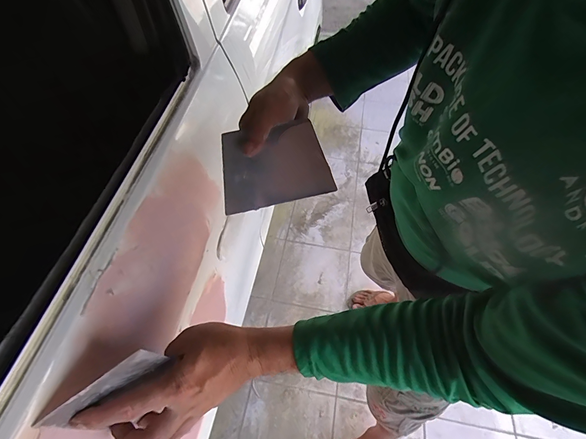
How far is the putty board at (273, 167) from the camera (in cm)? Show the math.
Opposite edges: (223, 188), (330, 167)
Physical size ≈ 13.6 cm
Size in the image = sqrt((330 - 223)^2 + (188 - 167)^2) = 109 px
Focal length ≈ 320 px
Depth = focal length * physical size / size in the image = 320 * 13.6 / 109 = 39.9 cm
